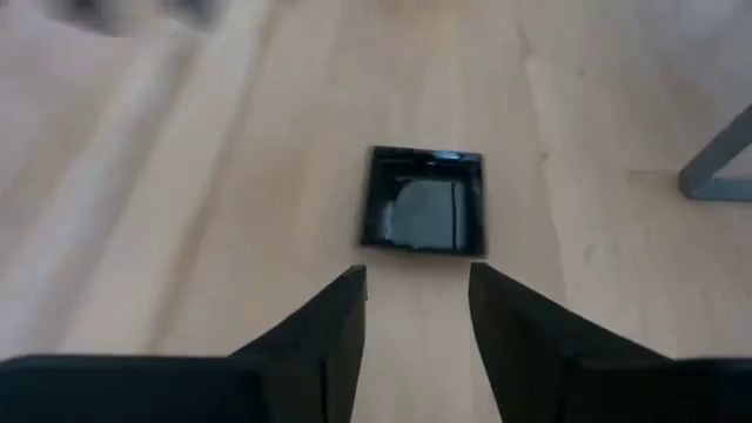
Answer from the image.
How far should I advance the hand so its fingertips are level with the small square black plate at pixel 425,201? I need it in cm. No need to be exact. 9 cm
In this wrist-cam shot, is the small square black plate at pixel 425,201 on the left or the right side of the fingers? right
